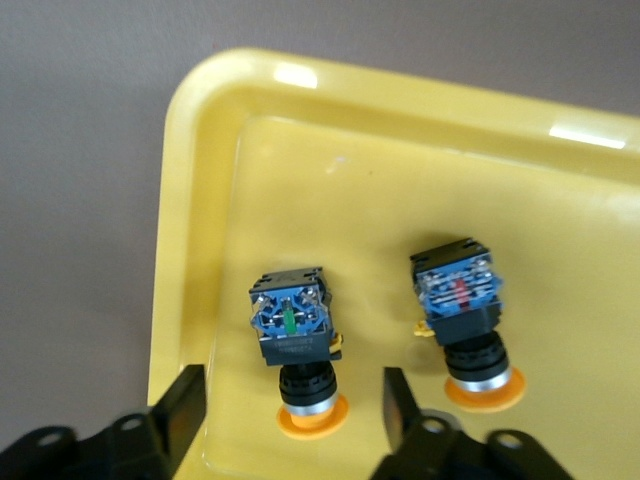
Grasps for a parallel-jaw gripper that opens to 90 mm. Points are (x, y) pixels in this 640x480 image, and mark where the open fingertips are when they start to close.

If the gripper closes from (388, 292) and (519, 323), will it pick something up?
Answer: Yes

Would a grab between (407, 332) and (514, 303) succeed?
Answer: Yes

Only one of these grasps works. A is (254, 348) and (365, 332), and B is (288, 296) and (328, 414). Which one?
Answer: A

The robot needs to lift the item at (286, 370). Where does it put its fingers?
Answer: [[254, 349], [365, 336]]

